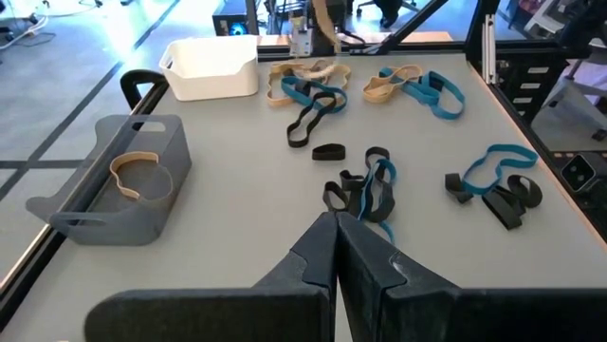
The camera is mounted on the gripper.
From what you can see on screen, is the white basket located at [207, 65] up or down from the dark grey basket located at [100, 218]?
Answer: Up.
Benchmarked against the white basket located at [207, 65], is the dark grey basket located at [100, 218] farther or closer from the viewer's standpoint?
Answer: Closer.
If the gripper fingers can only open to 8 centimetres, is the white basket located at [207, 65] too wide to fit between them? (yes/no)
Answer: Yes.
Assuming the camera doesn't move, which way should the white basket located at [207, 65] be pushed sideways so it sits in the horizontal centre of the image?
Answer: Right.
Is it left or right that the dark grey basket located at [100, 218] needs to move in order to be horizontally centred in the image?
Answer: Right.
